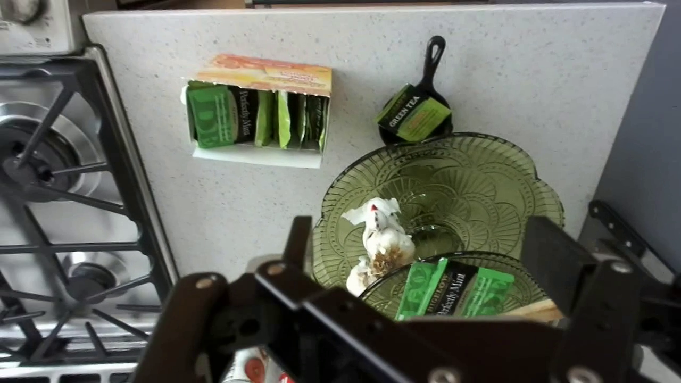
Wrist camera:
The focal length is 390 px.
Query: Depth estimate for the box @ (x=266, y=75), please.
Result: 410 mm.
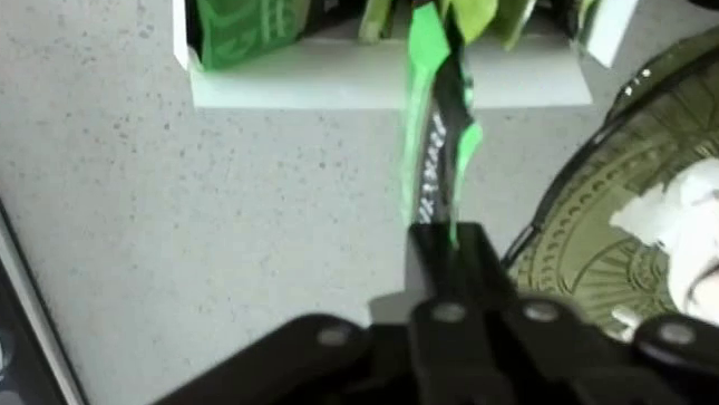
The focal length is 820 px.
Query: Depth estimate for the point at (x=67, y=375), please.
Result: 514 mm.
